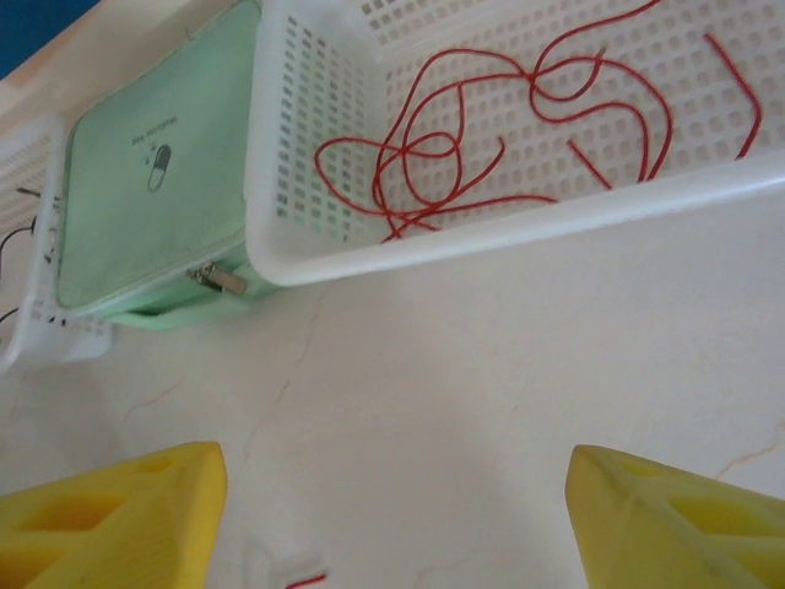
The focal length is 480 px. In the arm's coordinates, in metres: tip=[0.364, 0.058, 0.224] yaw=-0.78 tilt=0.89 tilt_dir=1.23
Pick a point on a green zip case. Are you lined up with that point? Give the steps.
Green zip case: pixel (160, 184)
Spot straight below the gripper: (566, 456)
Offset right in the image ≈ -0.275 m
Offset up in the image ≈ 0.202 m
Image right, in the arm's axes = (cos(yaw), sin(yaw)) = (cos(-0.78), sin(-0.78)) = (0.711, -0.703)
Image up, in the arm's axes = (-sin(yaw), cos(yaw)) = (0.703, 0.711)
Move = offset right × image right + offset up × image up = -0.275 × (0.711, -0.703) + 0.202 × (0.703, 0.711) = (-0.054, 0.337) m
Goal = tip + move = (0.364, 0.058) + (-0.054, 0.337) = (0.310, 0.395) m
Distance to move = √((-0.054)² + 0.337²) = 0.341 m
Lined up (within 0.02 m)? 0.341 ≥ 0.02, so no
